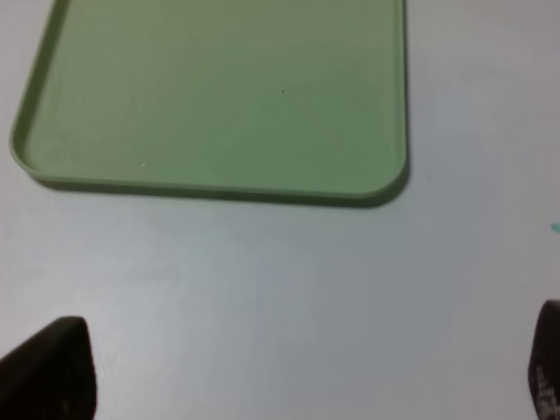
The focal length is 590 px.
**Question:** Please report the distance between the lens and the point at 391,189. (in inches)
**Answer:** 14.8 inches or so.

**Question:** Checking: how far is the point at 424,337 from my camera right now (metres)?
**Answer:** The camera is 0.335 metres from the point at 424,337.

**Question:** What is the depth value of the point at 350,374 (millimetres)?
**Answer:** Close to 328 millimetres.

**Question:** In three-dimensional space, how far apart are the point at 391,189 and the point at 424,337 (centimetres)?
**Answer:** Roughly 9.5 centimetres in a straight line.

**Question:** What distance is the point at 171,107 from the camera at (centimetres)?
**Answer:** I'd estimate 40.9 centimetres.

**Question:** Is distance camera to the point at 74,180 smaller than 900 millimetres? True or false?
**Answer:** true

